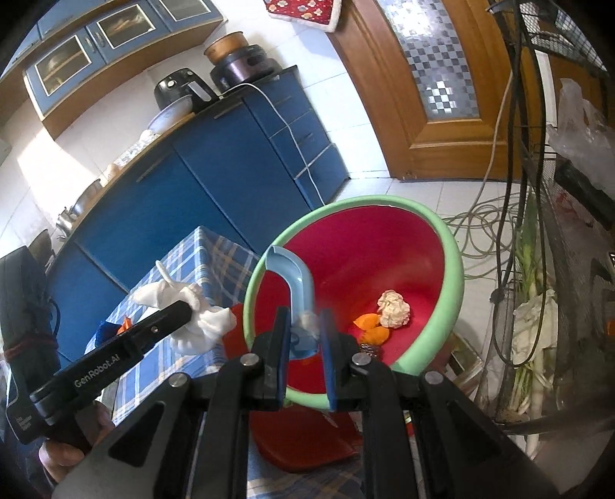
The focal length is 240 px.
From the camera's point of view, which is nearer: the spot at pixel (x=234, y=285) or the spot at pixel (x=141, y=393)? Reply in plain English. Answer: The spot at pixel (x=141, y=393), by the look of it.
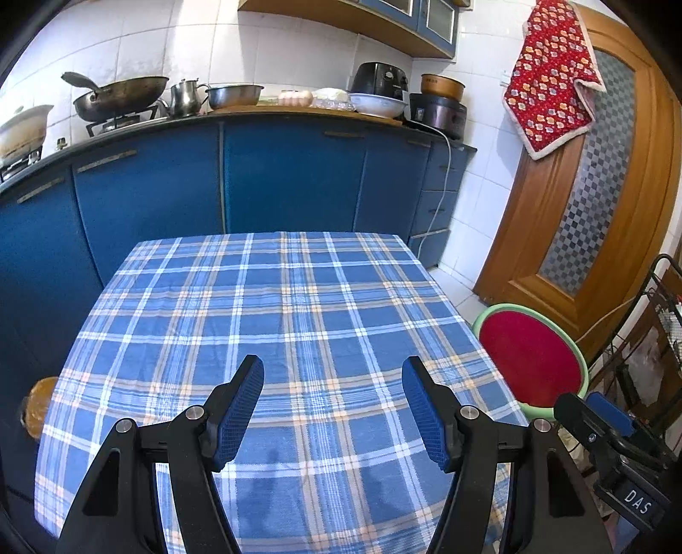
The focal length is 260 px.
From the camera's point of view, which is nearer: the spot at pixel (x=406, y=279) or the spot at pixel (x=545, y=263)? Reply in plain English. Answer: The spot at pixel (x=406, y=279), by the look of it.
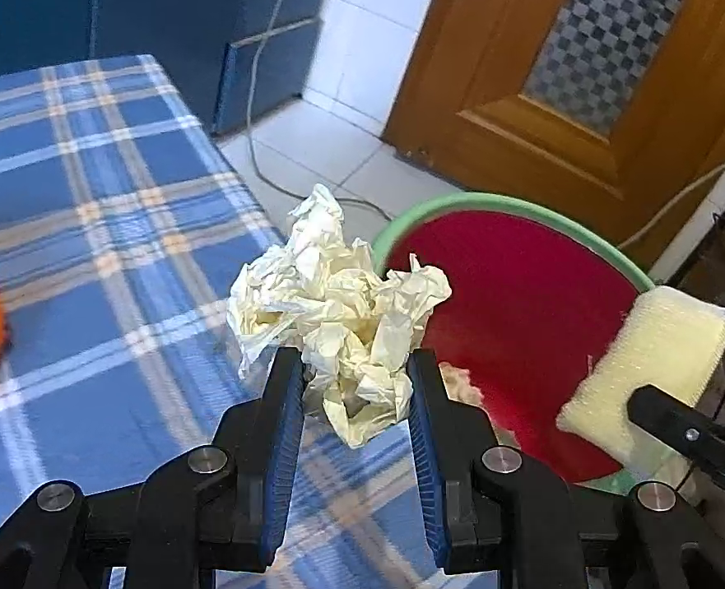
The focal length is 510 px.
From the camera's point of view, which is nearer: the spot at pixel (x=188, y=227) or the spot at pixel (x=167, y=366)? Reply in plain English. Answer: The spot at pixel (x=167, y=366), by the look of it.
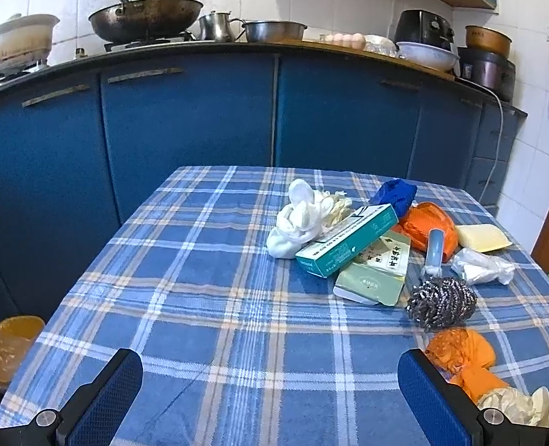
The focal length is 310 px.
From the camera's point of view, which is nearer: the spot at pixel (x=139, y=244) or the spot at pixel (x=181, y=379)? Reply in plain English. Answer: The spot at pixel (x=181, y=379), by the look of it.
